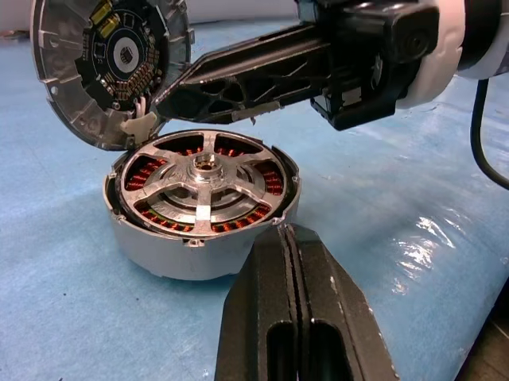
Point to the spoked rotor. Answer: column 203, row 178
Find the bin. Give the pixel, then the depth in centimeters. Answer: No bin in view, so I can't say.
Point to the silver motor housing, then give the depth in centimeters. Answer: column 187, row 250, 13 cm
